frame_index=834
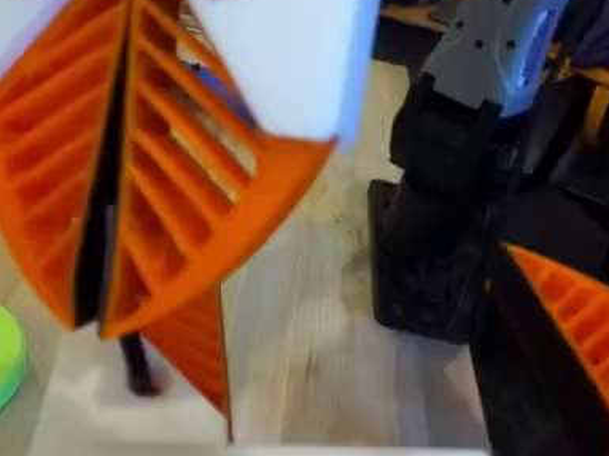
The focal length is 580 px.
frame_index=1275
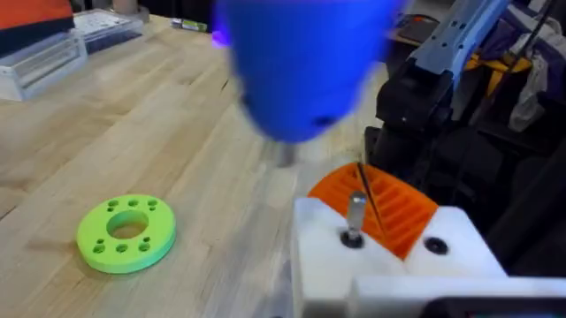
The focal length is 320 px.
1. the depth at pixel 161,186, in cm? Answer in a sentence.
Pixel 161,186 is at a depth of 39.2 cm.
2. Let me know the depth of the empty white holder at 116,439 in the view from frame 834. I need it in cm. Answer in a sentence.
The camera's distance to the empty white holder at 116,439 in the view from frame 834 comes out to 11.0 cm.
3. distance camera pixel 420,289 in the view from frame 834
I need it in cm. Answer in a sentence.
The camera sees pixel 420,289 in the view from frame 834 at a depth of 45.3 cm.
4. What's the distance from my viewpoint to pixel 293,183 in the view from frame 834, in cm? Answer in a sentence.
The camera depth at pixel 293,183 in the view from frame 834 is 11.9 cm.
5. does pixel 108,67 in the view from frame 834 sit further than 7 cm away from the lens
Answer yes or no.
yes
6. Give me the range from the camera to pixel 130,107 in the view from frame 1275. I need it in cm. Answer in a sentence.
The camera depth at pixel 130,107 in the view from frame 1275 is 52.3 cm.
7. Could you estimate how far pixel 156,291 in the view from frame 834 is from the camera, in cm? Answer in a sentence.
The camera sees pixel 156,291 in the view from frame 834 at a depth of 12.7 cm.
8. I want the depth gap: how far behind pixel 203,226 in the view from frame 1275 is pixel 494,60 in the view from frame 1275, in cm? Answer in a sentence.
The extra depth of pixel 494,60 in the view from frame 1275 over pixel 203,226 in the view from frame 1275 is 106.4 cm.
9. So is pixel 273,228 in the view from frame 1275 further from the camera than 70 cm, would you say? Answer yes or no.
no
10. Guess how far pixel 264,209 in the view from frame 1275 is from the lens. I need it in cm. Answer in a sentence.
The camera depth at pixel 264,209 in the view from frame 1275 is 38.8 cm.
